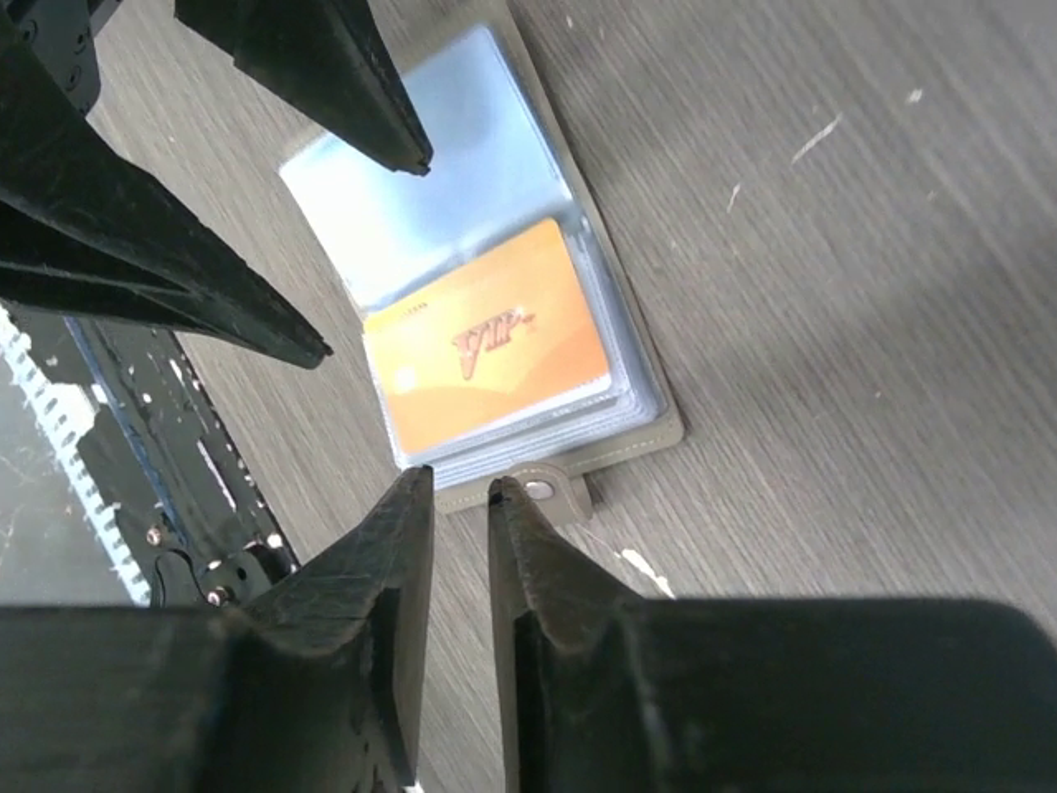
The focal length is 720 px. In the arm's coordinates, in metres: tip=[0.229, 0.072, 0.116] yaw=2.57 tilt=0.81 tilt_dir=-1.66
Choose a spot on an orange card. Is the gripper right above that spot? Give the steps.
Orange card: at (483, 346)
Where the gripper would land: (586, 416)
Offset right in the picture ~ -0.037 m
Offset up in the picture ~ 0.020 m
Picture right, in the arm's axes = (cos(yaw), sin(yaw)) = (cos(2.57), sin(2.57)) = (-0.841, 0.541)
Picture up, in the arm's axes = (-sin(yaw), cos(yaw)) = (-0.541, -0.841)
Move = offset right * picture right + offset up * picture up = -0.037 * (-0.841, 0.541) + 0.020 * (-0.541, -0.841) = (0.020, -0.037) m
Target = tip + move = (0.229, 0.072) + (0.020, -0.037) = (0.249, 0.035) m
Length of the move = sqrt(0.020**2 + (-0.037)**2) = 0.042 m
Lined up (within 0.02 m)? 0.042 >= 0.02, so no
